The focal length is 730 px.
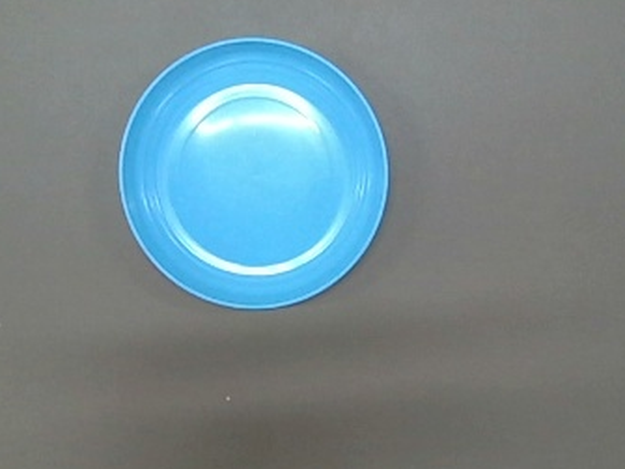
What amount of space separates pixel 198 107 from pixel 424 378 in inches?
10.81

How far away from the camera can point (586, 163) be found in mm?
564

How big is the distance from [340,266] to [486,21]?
8.43 inches

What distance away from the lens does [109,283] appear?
1.848ft

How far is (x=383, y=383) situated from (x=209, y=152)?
0.23 metres

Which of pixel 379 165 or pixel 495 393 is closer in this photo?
pixel 379 165

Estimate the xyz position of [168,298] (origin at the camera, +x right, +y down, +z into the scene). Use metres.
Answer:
(-0.113, 0.050, 0.565)

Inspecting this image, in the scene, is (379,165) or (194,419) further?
(194,419)

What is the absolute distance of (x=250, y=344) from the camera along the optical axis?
0.57m

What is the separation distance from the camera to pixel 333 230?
554 millimetres

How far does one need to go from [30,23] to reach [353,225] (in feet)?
0.94

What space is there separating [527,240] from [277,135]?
0.690 feet

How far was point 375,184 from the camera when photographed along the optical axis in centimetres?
54.2

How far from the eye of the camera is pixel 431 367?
57.5 centimetres

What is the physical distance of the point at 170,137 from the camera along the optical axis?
0.54 m

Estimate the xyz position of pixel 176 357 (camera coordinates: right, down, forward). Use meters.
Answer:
(-0.108, 0.098, 0.570)

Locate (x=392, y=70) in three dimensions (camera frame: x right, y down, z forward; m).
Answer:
(0.060, -0.124, 0.554)

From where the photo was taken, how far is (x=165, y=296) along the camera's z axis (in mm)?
565

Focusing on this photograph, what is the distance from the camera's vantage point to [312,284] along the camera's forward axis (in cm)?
54.8

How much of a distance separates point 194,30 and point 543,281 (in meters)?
0.33
